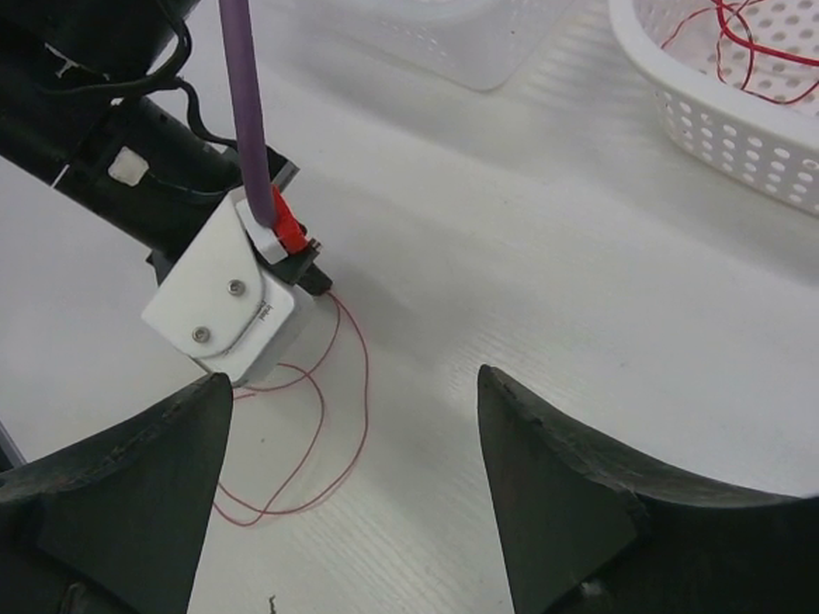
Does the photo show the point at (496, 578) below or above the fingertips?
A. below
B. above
A
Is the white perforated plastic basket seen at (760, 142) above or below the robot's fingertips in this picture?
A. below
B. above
B
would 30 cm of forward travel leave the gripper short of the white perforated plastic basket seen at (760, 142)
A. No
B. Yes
A
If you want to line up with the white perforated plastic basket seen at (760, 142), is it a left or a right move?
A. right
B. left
A
